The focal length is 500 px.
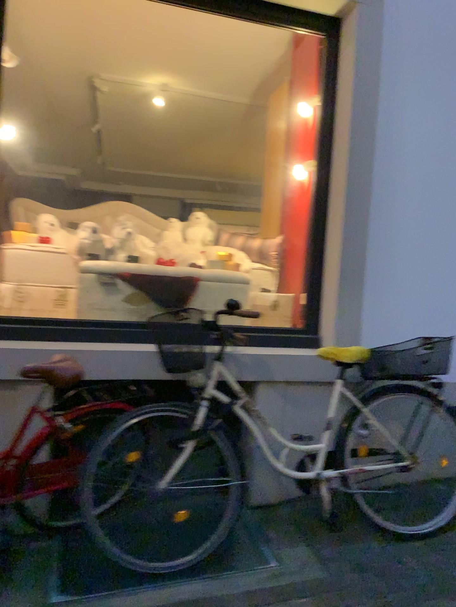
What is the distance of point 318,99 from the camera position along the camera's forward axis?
2.91 meters

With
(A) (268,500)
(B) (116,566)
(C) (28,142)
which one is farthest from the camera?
(A) (268,500)

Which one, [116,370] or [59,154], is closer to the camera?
[116,370]

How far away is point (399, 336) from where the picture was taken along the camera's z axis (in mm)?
2922

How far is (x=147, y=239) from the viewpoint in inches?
108

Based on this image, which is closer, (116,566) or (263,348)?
(116,566)

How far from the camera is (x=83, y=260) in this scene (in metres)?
2.67

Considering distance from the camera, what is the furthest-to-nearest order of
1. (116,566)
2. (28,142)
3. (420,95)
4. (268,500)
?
1. (420,95)
2. (268,500)
3. (28,142)
4. (116,566)

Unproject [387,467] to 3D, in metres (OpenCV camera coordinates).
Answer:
(0.76, 0.81, 2.39)

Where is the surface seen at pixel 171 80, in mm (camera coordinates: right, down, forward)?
(-307, -1188, 2762)

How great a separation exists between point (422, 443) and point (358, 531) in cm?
54

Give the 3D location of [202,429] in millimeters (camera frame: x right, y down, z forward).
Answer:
(-137, 719, 2734)

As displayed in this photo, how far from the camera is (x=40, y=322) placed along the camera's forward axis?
2.57 meters

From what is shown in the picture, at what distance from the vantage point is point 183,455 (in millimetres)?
2594

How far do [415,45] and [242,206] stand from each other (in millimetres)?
1365

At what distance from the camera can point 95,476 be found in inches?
103

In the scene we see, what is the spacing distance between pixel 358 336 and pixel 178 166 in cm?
139

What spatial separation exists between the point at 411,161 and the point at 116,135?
167cm

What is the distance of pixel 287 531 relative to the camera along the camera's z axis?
2.45m

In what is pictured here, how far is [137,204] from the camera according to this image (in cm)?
272

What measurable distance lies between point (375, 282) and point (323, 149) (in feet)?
2.69

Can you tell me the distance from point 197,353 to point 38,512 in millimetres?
1098

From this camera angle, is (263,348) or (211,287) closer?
(263,348)
